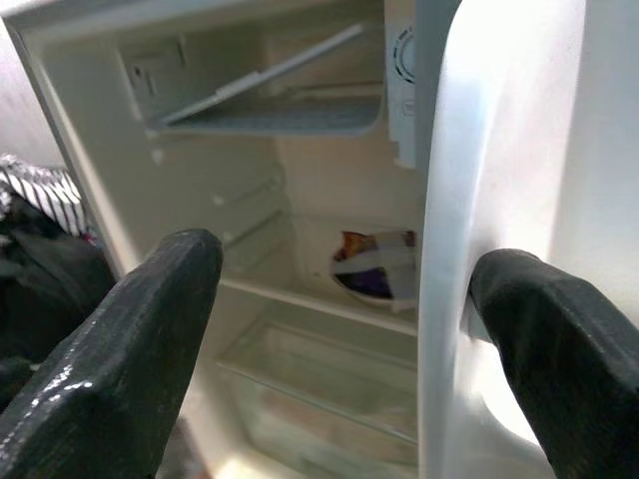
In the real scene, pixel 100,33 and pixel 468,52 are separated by 41 centimetres, point to point.
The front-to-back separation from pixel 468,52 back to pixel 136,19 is 26 centimetres.
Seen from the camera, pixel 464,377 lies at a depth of 10 centimetres.
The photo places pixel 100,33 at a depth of 38 centimetres.
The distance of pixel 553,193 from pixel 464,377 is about 5 centimetres.
